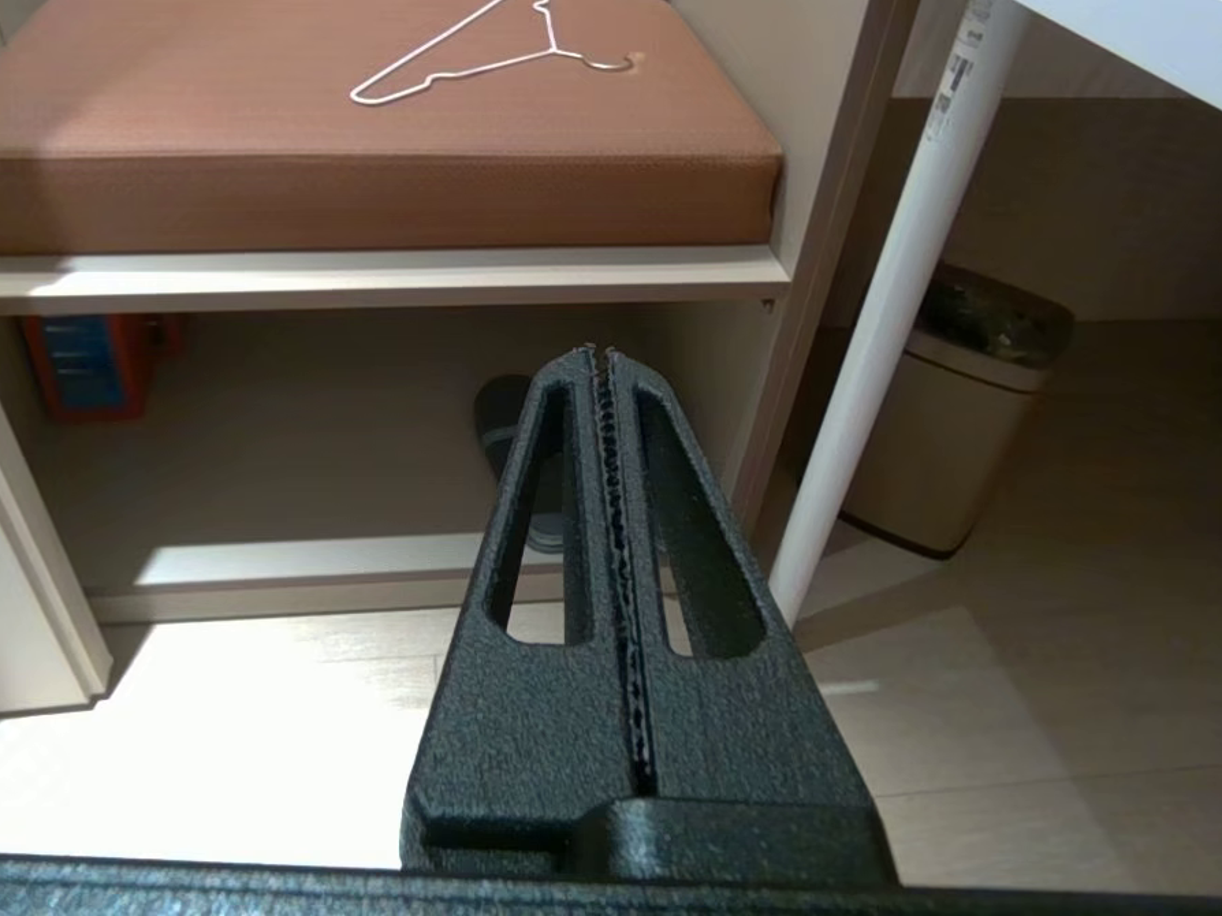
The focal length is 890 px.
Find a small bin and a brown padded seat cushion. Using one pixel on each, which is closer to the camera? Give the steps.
Small bin: at (990, 332), depth ≈ 91.4 cm
Brown padded seat cushion: at (157, 131), depth ≈ 68.8 cm
Comparison: 68.8 < 91.4
Closer to the camera: brown padded seat cushion
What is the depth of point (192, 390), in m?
1.139
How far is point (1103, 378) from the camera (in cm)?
134.2
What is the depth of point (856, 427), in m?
0.728
